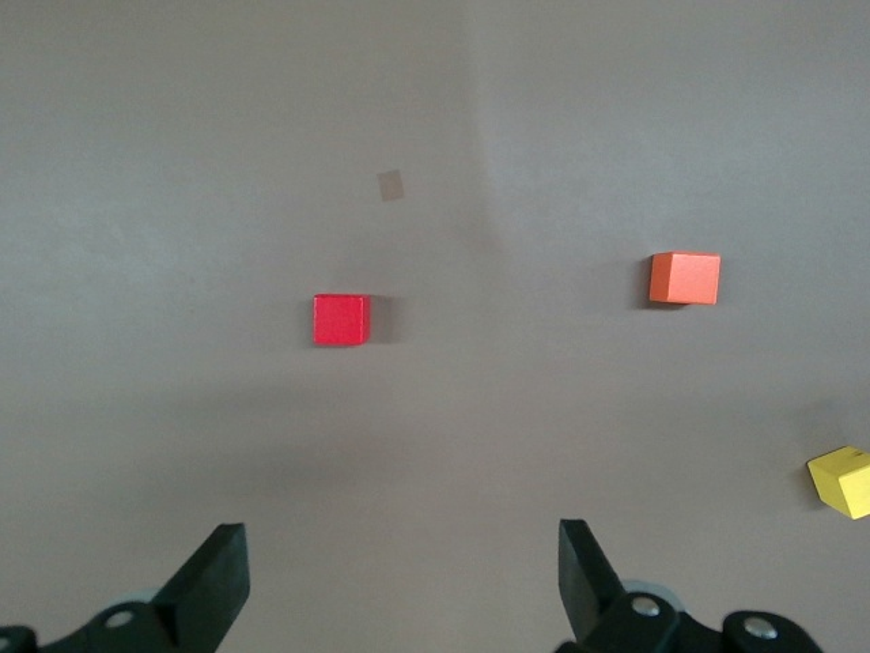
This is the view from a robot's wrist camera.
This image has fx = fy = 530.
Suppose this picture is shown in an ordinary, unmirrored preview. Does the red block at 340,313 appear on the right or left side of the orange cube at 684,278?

left

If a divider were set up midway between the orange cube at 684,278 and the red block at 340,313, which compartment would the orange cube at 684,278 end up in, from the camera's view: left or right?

right

